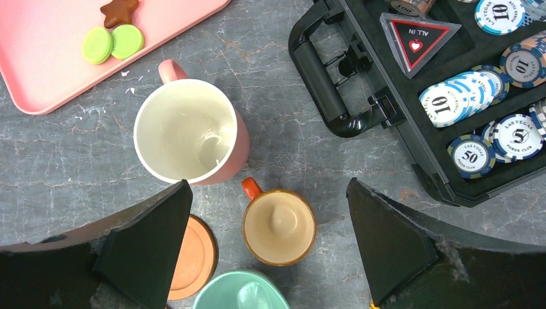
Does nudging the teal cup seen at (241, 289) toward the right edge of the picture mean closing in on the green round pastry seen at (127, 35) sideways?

no

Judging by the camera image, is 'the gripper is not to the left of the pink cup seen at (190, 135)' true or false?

true

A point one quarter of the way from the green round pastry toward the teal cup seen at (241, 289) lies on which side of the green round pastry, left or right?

right

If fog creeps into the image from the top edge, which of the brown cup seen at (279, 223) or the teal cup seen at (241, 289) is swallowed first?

the brown cup

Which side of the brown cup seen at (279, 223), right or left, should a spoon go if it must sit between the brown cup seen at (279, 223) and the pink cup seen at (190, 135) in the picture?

left

